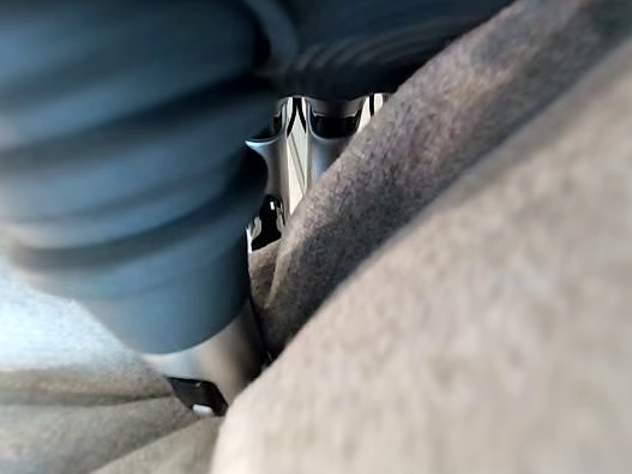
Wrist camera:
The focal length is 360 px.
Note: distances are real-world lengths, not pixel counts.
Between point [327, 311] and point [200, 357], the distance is twenty-seven millimetres.
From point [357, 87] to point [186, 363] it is sixty-six millimetres.
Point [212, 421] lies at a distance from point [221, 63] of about sixty-eight millimetres.
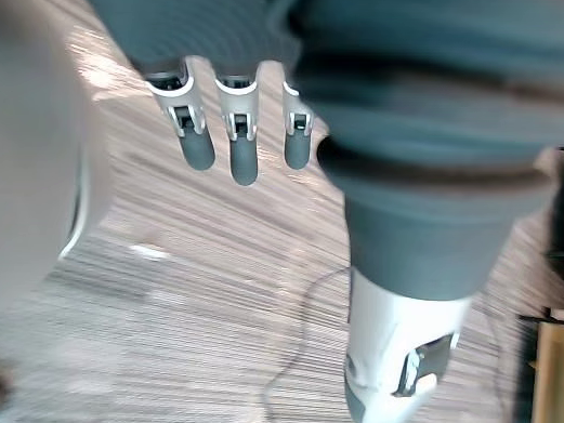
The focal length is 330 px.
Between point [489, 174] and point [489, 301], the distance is one thousand four hundred fourteen millimetres.
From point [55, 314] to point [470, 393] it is one thousand two hundred forty-eight millimetres.
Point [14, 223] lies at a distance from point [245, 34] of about one hundred ninety-seven millimetres.
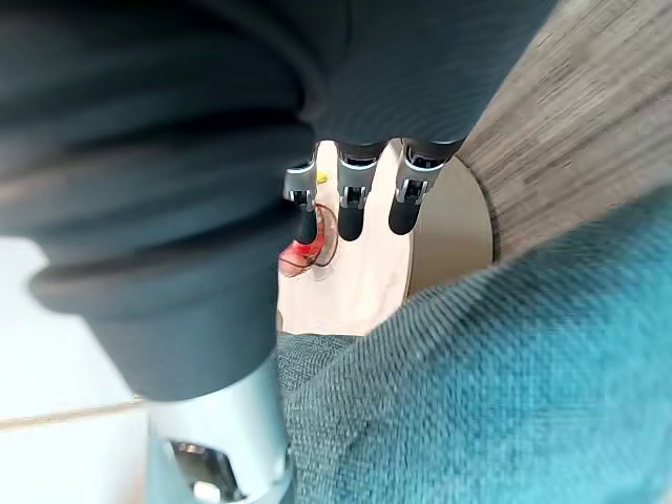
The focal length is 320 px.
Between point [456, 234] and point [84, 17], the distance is six hundred sixty-three millimetres.
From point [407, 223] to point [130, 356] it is one hundred forty-nine millimetres.
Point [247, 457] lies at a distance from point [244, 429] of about ten millimetres.
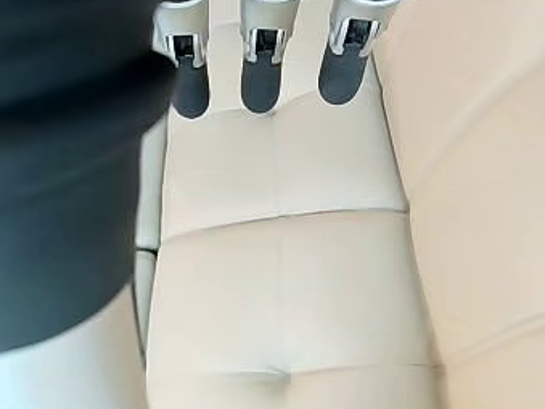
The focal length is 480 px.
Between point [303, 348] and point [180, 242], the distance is two hundred thirty-eight millimetres.
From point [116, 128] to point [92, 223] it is thirteen millimetres.
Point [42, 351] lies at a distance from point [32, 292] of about nine millimetres.
